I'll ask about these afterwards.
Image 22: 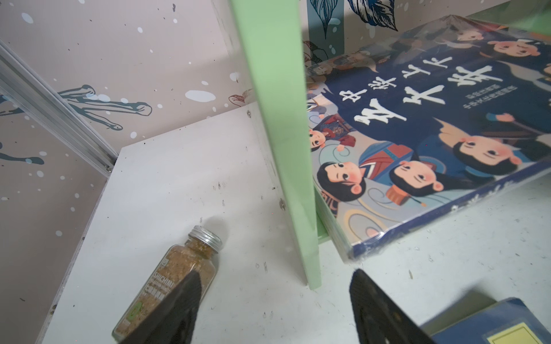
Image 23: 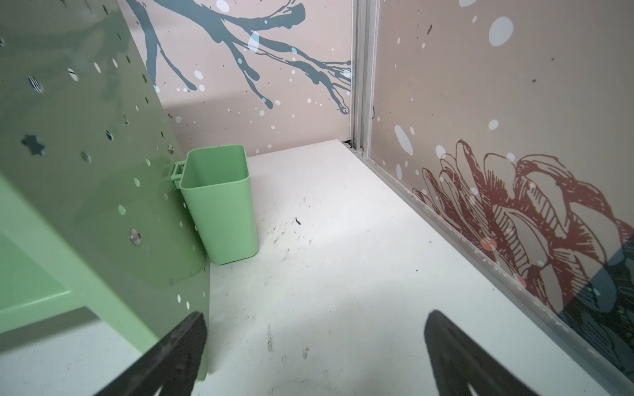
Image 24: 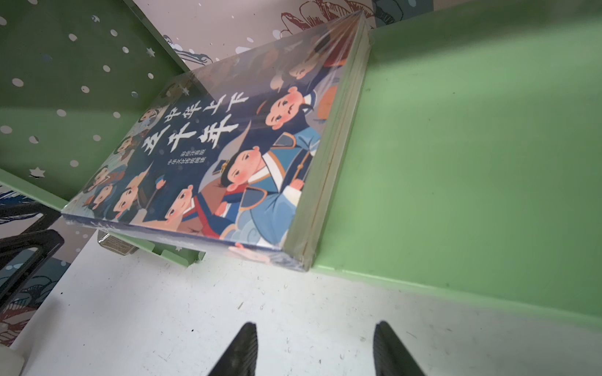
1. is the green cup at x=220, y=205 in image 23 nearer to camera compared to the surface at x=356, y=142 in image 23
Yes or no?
Yes.
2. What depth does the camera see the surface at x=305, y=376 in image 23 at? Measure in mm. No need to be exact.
Roughly 171 mm.
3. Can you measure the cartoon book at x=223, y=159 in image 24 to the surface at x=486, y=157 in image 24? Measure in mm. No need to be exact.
Roughly 138 mm.
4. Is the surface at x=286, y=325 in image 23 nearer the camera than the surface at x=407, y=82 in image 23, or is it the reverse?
The surface at x=286, y=325 in image 23.
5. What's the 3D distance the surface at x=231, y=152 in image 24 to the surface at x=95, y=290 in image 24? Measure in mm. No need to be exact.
Roughly 423 mm.
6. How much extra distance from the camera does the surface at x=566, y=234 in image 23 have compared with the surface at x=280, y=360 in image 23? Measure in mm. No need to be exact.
Roughly 29 mm.
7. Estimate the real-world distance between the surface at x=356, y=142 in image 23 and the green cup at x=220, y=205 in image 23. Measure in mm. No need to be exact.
Roughly 403 mm.
